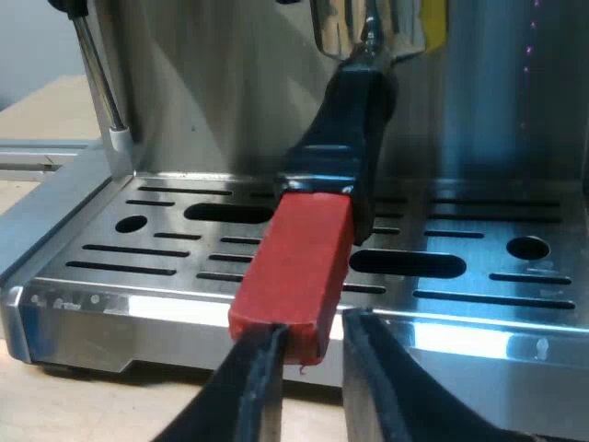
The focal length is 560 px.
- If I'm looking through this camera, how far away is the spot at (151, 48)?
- 329 millimeters
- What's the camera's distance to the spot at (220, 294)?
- 269 millimeters
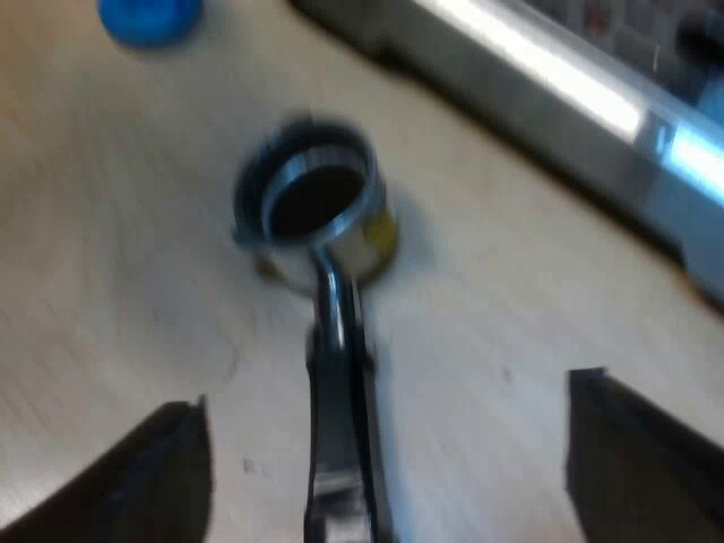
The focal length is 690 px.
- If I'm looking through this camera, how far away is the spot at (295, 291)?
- 290 millimeters
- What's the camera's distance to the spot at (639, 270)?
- 290 millimeters
